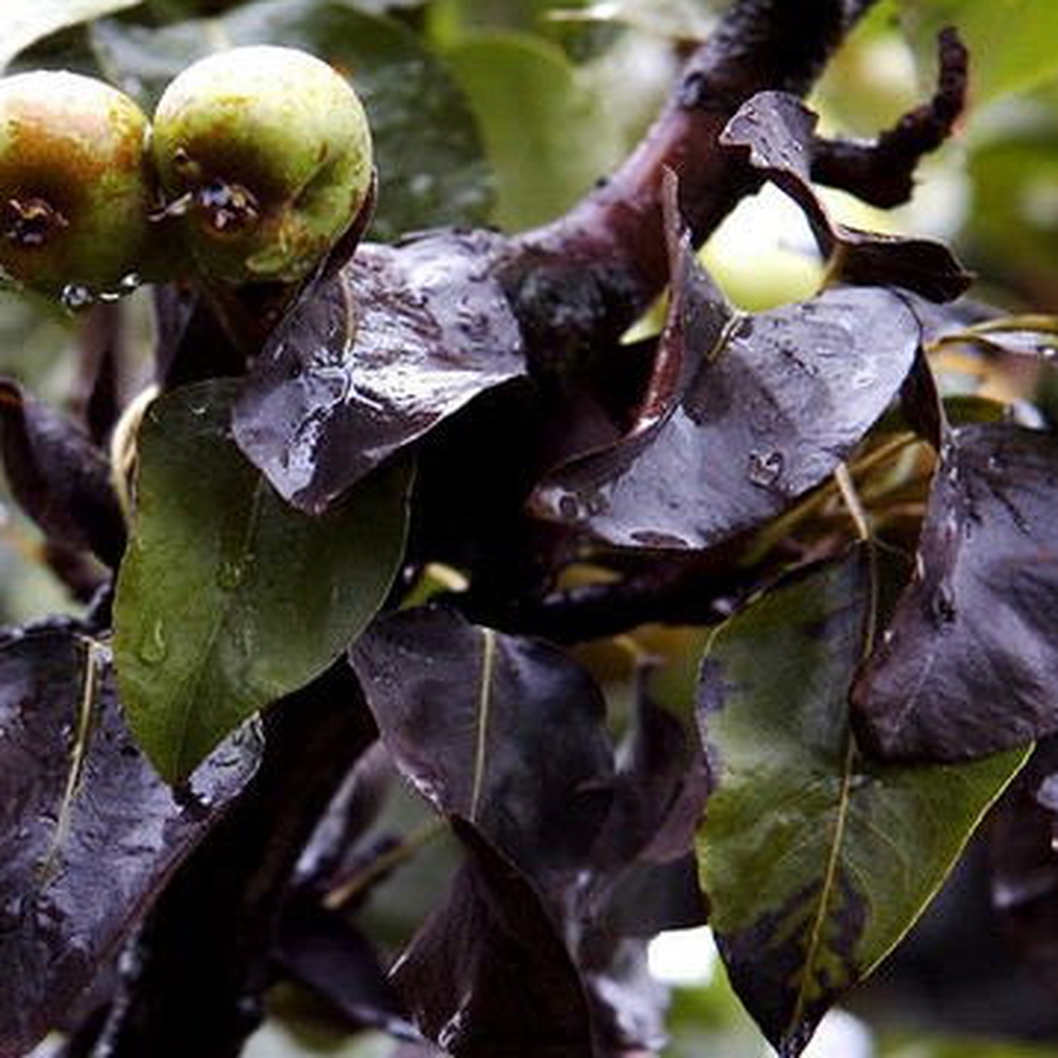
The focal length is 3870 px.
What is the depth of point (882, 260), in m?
0.532
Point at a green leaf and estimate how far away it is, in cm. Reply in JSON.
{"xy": [814, 803], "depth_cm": 49.9}
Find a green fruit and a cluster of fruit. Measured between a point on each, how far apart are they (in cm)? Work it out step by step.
Green fruit: pixel (263, 160), depth: about 47.7 cm
Cluster of fruit: pixel (78, 160), depth: about 48.2 cm
Difference across the image: about 2.3 cm
Depth difference = 48.2 - 47.7 = 0.5 cm
Straight-line distance = sqrt(difference across the image^2 + depth difference^2) = sqrt(2.3^2 + 0.5^2) = 2.4 cm
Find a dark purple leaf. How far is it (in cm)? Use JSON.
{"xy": [36, 844], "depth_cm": 50.2}
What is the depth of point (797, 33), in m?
0.586
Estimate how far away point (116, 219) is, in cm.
48.8
